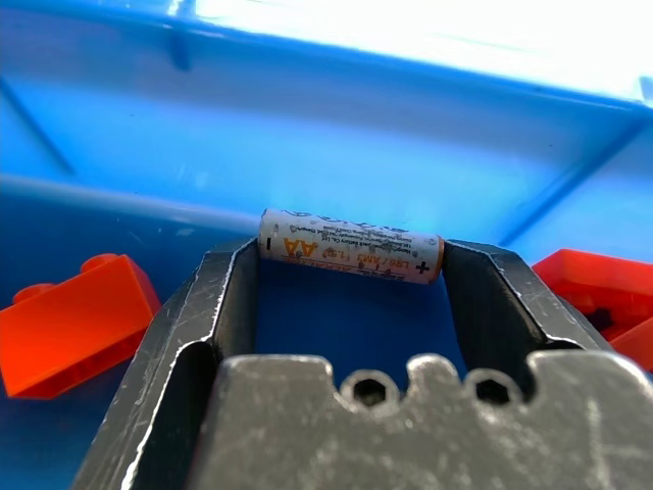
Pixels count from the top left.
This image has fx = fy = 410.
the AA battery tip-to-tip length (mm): 46
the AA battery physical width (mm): 12
